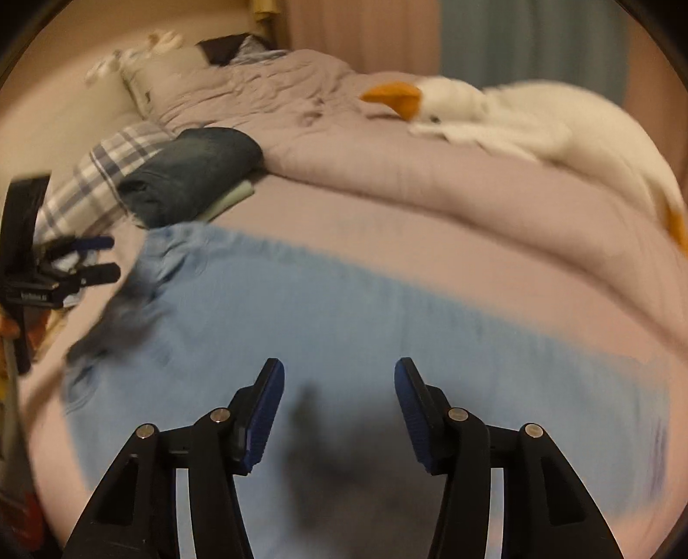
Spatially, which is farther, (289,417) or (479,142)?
(479,142)

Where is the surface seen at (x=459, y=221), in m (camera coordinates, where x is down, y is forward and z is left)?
(-0.064, 0.271, -0.126)

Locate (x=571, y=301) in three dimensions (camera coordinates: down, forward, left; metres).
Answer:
(0.018, 0.195, -0.226)

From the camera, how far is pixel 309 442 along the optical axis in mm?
138

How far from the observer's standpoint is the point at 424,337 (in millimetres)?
189

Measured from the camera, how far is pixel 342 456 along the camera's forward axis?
131 mm

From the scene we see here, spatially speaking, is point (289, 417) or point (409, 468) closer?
point (409, 468)

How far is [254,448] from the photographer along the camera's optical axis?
0.07m

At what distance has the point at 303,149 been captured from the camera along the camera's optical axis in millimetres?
341

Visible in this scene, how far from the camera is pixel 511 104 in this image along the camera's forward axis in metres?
0.37

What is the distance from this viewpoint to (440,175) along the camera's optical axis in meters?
0.26

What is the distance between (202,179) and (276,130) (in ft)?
0.67

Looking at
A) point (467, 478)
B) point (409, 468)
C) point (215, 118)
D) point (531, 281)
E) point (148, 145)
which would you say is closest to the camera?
point (467, 478)

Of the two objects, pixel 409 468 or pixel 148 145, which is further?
pixel 148 145

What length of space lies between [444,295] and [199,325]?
0.700 ft

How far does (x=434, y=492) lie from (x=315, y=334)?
139mm

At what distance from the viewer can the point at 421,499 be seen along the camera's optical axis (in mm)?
106

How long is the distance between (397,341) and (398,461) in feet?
0.28

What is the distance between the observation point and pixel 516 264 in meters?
0.24

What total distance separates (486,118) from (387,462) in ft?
1.78

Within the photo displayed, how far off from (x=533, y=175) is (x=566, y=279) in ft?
0.45

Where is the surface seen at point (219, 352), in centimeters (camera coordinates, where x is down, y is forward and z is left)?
(5.6, 18.7, 9.7)

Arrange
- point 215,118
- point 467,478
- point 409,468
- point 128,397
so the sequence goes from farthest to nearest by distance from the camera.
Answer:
point 215,118
point 128,397
point 409,468
point 467,478
